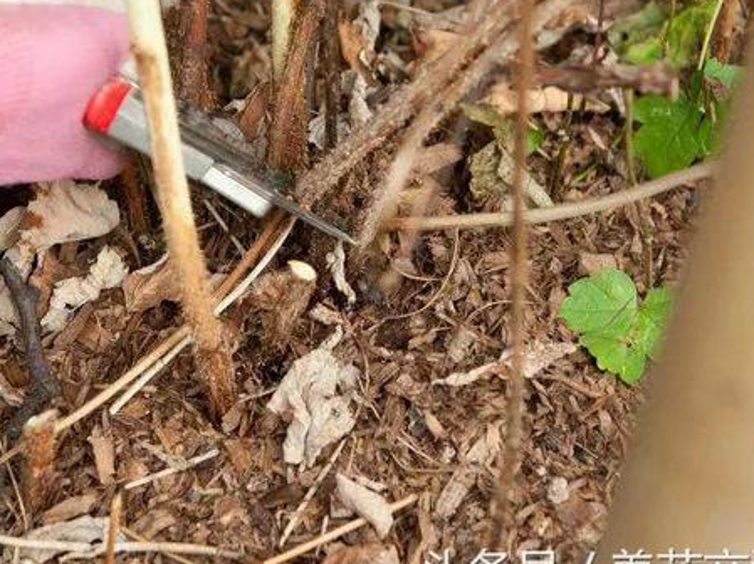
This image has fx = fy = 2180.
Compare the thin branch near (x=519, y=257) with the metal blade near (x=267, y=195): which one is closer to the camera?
Of the thin branch near (x=519, y=257) and the metal blade near (x=267, y=195), the one in front from the camera's view is the thin branch.

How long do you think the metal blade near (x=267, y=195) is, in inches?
End to end, the metal blade near (x=267, y=195) spans about 2.1 inches.

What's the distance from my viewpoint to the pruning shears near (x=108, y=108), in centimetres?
From where the picture was taken, the pruning shears near (x=108, y=108) is about 68.5 centimetres away.

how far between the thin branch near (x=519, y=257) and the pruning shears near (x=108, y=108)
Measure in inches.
distance from the thin branch near (x=519, y=257) to the pruning shears near (x=108, y=108) is roughly 5.9 inches

